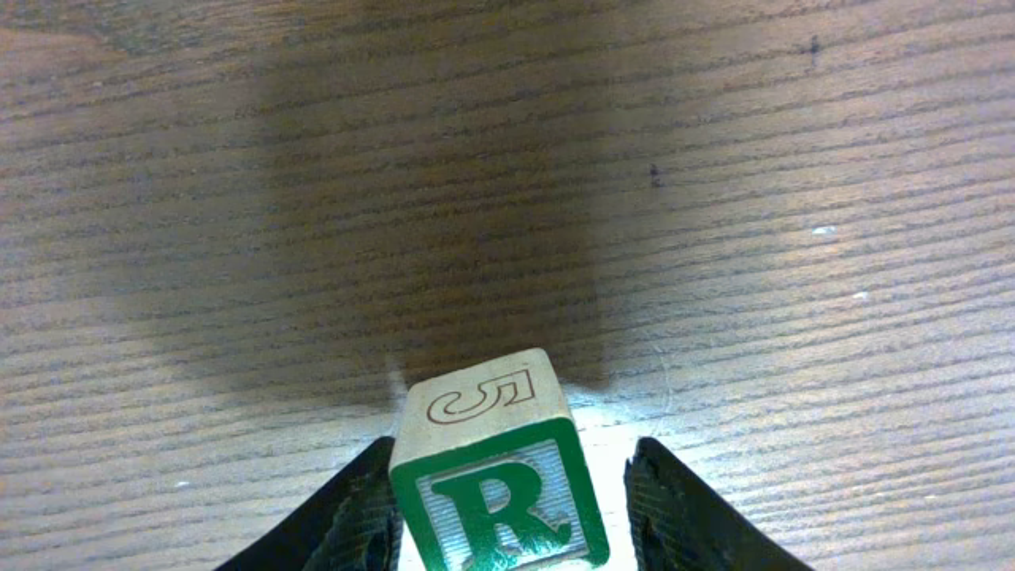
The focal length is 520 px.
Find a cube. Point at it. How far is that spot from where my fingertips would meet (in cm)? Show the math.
Where the fingertips would meet: pixel (506, 468), depth ≈ 9.5 cm
Cube: pixel (492, 482), depth ≈ 8.0 cm
Forward = object depth - fingertip depth = 8.0 - 9.5 = -1.5 cm
Right of the fingertips ≈ -0.2 cm
Down from the fingertips ≈ -0.3 cm
Straight-line distance = √(forward² + right² + down²) = √((-1.5)² + (-0.2)² + (-0.3)²) = 1.5 cm
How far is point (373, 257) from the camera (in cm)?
10.1
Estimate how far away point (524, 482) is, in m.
0.081
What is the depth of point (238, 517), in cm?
11.2
